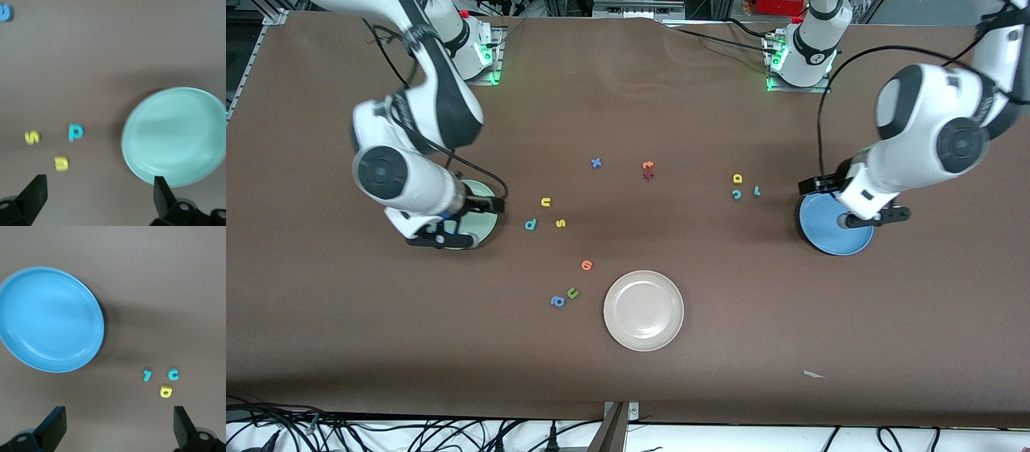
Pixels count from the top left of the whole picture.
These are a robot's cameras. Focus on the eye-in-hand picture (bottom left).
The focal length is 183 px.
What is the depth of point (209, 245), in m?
0.312
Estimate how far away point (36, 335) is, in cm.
36.0
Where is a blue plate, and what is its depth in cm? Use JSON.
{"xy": [49, 318], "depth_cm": 35.0}
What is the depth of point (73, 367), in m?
0.364
